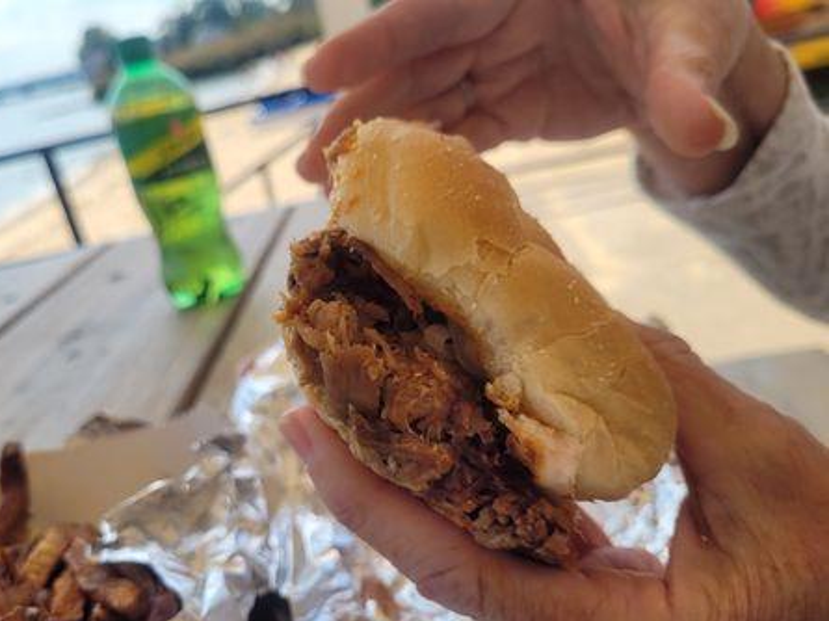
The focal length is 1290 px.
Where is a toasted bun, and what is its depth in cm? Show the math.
Pixel: (510, 305)
Edge pixels: (361, 127), (651, 476)
Size in pixels = sqrt((651 - 361)**2 + (476 - 127)**2) = 454 px
Actual size ~ 11.8 cm
Depth = focal length * actual size / size in pixels = 1290 * 11.8 / 454 = 33.5 cm
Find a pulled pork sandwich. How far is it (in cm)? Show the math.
Pixel: (467, 346)
Edge pixels: (329, 149), (582, 547)
Size in pixels = sqrt((582 - 329)**2 + (547 - 149)**2) = 472 px
Actual size ~ 12.3 cm
Depth = focal length * actual size / size in pixels = 1290 * 12.3 / 472 = 33.6 cm
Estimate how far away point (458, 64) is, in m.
0.497
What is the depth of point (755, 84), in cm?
47.5
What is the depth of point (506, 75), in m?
0.506
